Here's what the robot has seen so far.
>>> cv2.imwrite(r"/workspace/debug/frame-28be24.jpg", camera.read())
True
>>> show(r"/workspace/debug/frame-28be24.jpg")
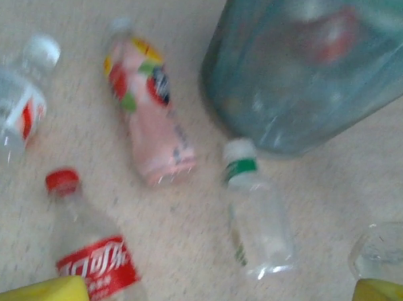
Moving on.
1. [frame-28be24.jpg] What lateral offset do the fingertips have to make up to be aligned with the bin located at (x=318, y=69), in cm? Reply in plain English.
To be in line with the bin located at (x=318, y=69), the fingertips should slide 9.0cm right.
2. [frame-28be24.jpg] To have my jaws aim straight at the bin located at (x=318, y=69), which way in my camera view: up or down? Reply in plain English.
To line up on the bin located at (x=318, y=69), the camera view shows the gripper should go up.
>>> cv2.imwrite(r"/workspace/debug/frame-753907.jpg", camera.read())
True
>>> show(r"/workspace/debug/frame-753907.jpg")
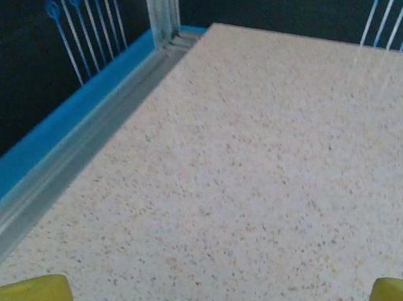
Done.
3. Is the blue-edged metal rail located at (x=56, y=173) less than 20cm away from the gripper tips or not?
no
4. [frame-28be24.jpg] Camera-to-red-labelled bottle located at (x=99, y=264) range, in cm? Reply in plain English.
From where the picture was taken, the red-labelled bottle located at (x=99, y=264) is about 25.5cm away.
